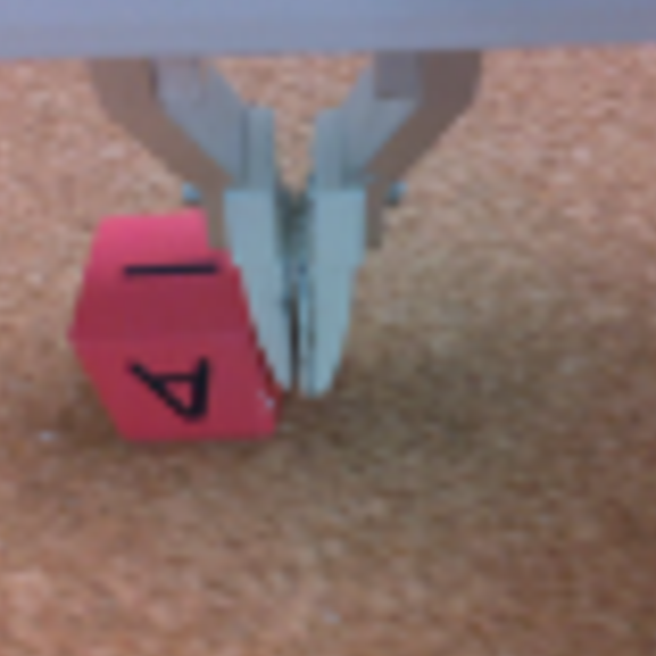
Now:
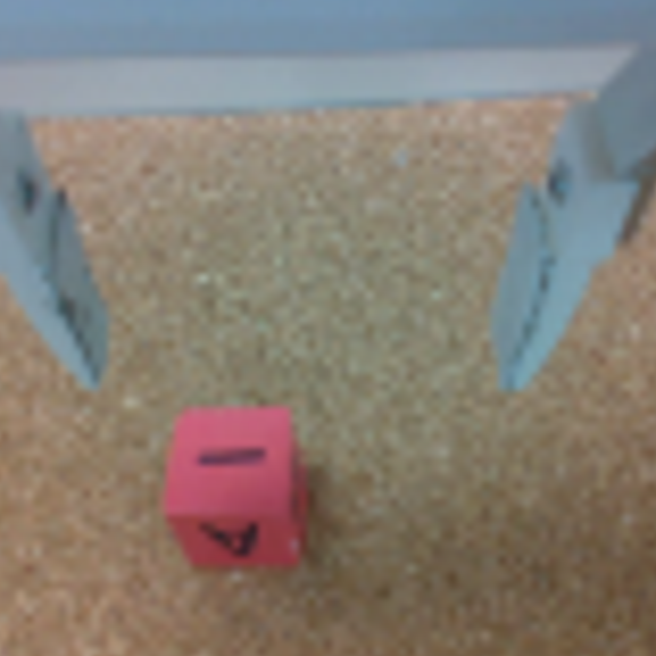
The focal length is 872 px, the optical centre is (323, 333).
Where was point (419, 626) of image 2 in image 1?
[286, 497]
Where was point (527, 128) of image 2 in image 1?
out of view
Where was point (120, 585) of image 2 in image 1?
out of view
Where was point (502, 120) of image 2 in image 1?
out of view
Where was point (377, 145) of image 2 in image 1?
out of view
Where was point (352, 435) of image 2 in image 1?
hidden
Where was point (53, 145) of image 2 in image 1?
out of view
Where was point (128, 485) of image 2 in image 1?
out of view
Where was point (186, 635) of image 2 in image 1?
out of view
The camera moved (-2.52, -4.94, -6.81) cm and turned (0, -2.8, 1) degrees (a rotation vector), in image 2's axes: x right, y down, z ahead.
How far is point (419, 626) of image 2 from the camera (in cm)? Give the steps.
In image 1: (286, 497)
Lens distortion: small
Without the rotation = (286, 497) rotated by (0, 2.8, -1) degrees = (331, 497)
Disparity in y = 497 − 626 = -129 px
Pixels from centre = 497 − 333 = 164 px
Depth = (focal length × move down − pixels from centre × move ahead) ÷ disparity = (872 × (-4.94) − 164 × (-6.81)) ÷ (-129) = (-4307.68 − (-1116.84)) ÷ (-129) = -3190.84 ÷ (-129) = 24.7 cm
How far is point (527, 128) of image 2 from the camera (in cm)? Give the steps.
In image 1: out of view, so can't triangulate
Depth by eye ≈ 37.2 cm
